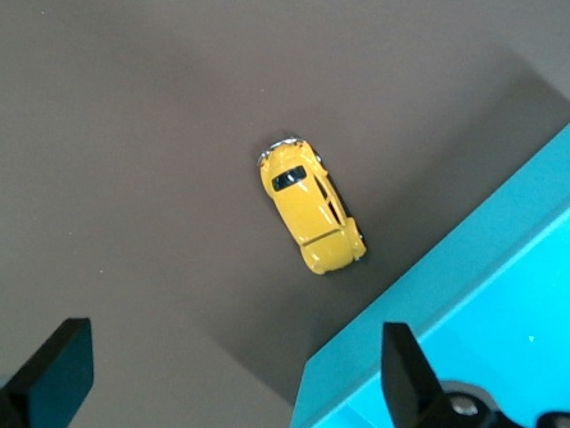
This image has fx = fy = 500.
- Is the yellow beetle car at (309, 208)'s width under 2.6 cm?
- Nope.
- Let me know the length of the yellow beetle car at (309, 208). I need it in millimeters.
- 107 mm.
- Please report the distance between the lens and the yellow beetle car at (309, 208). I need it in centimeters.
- 36 cm.
